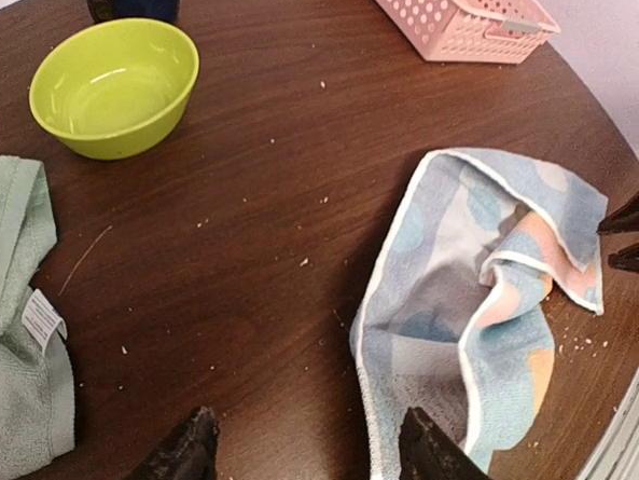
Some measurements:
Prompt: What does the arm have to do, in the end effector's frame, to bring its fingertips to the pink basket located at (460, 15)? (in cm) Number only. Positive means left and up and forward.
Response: -14.3, +16.5, +27.4

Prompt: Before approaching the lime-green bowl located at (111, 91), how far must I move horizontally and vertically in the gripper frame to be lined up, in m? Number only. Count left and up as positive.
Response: +0.146, +0.093

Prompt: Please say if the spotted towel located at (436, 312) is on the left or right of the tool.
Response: right

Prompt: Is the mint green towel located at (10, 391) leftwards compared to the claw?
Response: yes

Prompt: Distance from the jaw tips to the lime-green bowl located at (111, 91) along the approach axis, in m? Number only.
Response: 0.190

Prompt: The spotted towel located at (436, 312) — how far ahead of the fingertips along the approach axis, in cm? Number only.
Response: 12.9

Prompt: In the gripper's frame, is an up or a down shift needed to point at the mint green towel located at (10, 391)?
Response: down

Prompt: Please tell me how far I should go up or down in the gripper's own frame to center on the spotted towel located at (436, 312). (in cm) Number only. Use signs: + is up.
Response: -5.3

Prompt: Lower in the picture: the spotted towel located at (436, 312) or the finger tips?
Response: the finger tips

